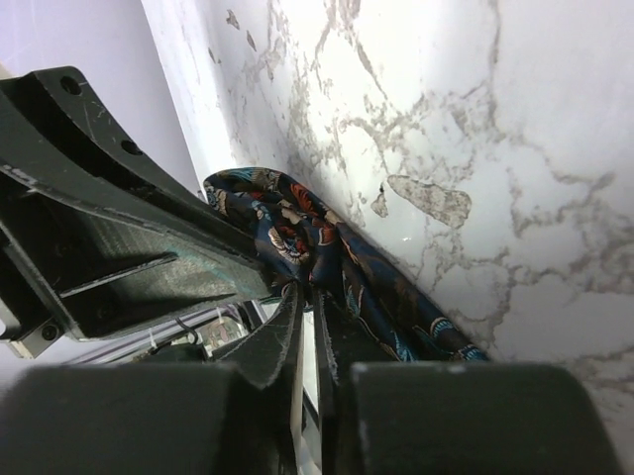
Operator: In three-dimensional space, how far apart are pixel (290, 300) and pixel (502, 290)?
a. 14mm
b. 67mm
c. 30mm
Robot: b.
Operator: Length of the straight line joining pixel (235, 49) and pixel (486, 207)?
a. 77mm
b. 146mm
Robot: b.
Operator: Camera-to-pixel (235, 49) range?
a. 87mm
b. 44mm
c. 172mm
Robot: c.
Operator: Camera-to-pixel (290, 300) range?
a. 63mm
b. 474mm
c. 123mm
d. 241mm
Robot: c.
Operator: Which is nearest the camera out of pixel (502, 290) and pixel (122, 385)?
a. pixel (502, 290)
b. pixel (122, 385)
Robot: b.
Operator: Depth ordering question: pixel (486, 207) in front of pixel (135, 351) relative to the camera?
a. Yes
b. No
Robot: a.
